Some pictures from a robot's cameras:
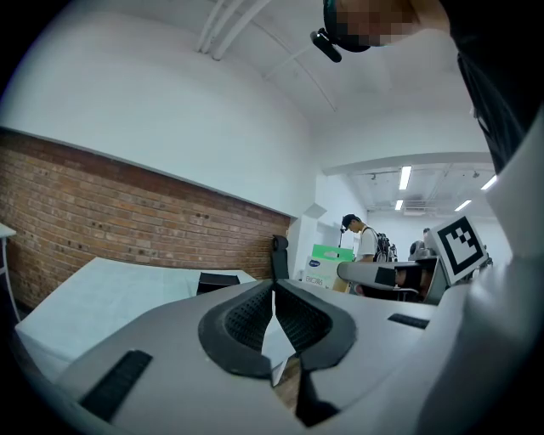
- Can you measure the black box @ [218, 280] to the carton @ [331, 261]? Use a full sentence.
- Taking depth into account, the black box @ [218, 280] and the carton @ [331, 261] are 71.1 cm apart.
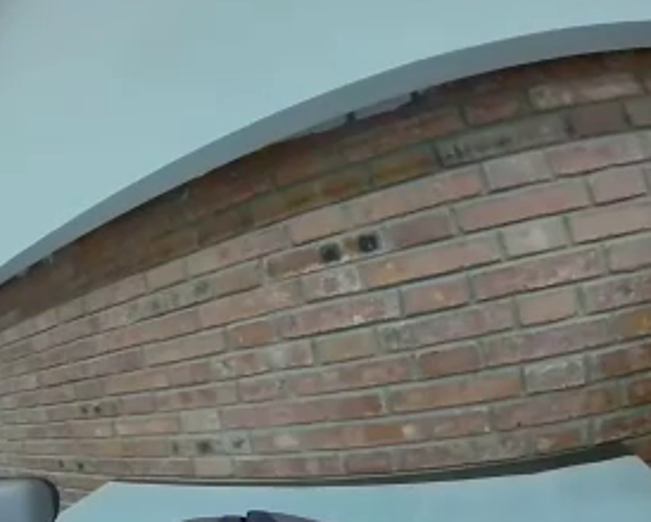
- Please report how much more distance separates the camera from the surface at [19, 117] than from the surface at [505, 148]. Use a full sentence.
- Behind the surface at [505, 148], at a greater camera distance, sits the surface at [19, 117], by 10.5 cm.
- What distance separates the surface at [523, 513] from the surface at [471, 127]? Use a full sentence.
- The Euclidean distance from the surface at [523, 513] to the surface at [471, 127] measures 61.2 cm.
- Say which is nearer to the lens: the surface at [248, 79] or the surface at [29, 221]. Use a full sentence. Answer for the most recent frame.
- Depth-wise, of the surface at [248, 79] and the surface at [29, 221], the nearer is the surface at [248, 79].
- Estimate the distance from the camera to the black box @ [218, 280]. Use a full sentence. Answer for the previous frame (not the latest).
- Seen from the camera, the black box @ [218, 280] lies at a depth of 67.9 cm.
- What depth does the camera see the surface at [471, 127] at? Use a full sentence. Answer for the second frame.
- The surface at [471, 127] is at a depth of 62.2 cm.
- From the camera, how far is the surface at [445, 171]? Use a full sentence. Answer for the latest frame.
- The z-distance from the camera to the surface at [445, 171] is 62.9 cm.
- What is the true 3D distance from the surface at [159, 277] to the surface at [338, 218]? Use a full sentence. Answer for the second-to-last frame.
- The straight-line distance between the surface at [159, 277] and the surface at [338, 218] is 299.5 cm.
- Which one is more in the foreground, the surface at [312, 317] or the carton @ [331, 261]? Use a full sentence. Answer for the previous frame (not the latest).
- Weighing the surface at [312, 317] against the carton @ [331, 261] for camera distance, the nearer is the surface at [312, 317].
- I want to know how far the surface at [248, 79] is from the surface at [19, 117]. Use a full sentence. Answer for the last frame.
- The segment joining the surface at [248, 79] and the surface at [19, 117] has a length of 65.4 cm.
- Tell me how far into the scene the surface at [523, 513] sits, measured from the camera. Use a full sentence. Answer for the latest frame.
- The surface at [523, 513] sits 41.6 cm from the camera.
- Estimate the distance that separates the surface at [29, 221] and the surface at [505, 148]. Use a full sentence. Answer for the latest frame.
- The distance from the surface at [29, 221] to the surface at [505, 148] is 99.8 cm.
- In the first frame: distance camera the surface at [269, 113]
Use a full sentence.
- The distance from the camera to the surface at [269, 113] is 125.0 cm.
